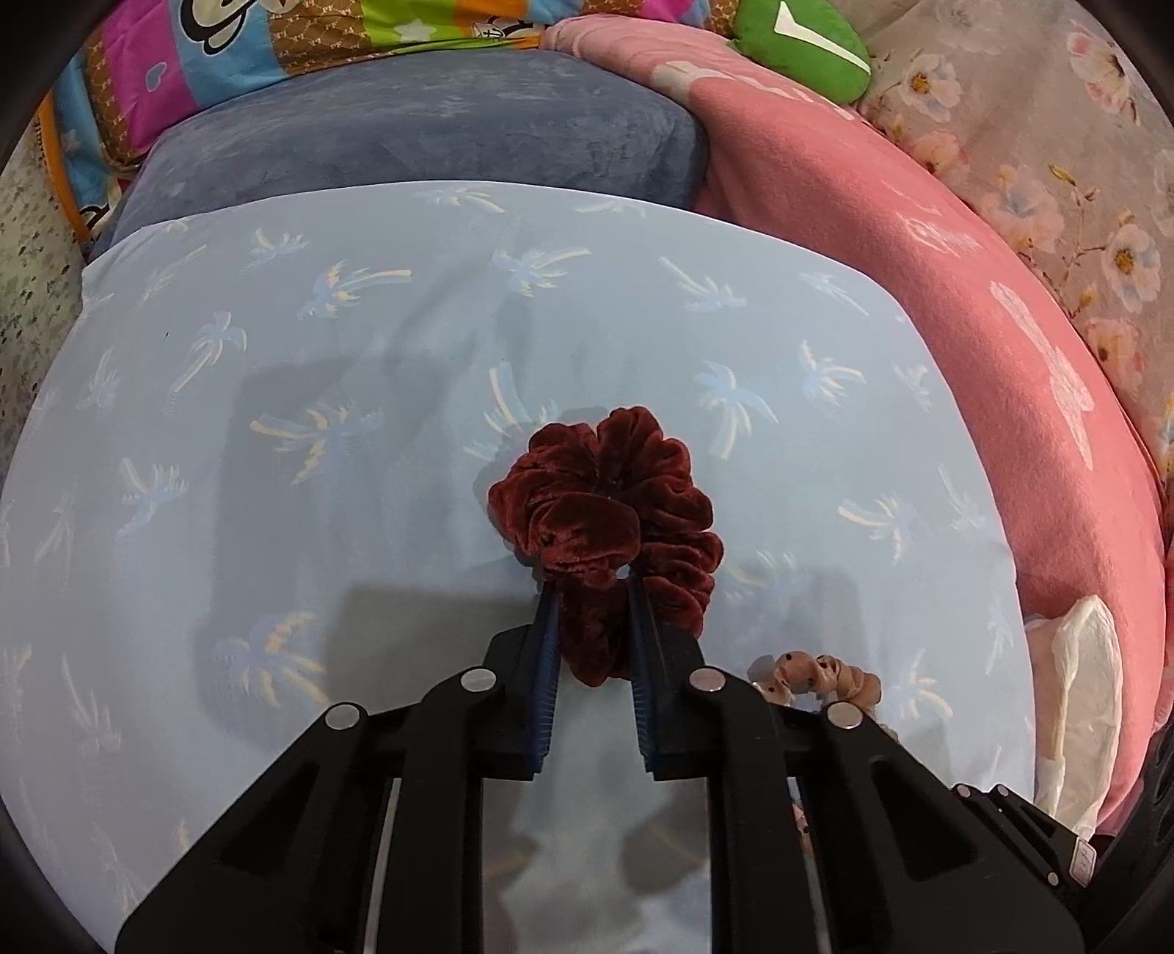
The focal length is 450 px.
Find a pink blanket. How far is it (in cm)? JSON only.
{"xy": [916, 257], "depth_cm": 30.4}
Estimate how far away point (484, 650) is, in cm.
12.7
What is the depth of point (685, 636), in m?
0.093
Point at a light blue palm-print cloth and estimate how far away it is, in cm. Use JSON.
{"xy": [367, 441], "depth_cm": 14.8}
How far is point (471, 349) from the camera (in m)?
0.174
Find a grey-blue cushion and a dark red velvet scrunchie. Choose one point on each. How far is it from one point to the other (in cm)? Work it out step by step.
Grey-blue cushion: pixel (441, 133), depth ≈ 31.4 cm
Dark red velvet scrunchie: pixel (608, 507), depth ≈ 12.3 cm
Gap in the image plane ≈ 36.7 cm
Depth gap = 31.4 - 12.3 = 19.1 cm
Distance = √(gap in the image plane² + depth gap²) = √(36.7² + 19.1²) = 41.4 cm
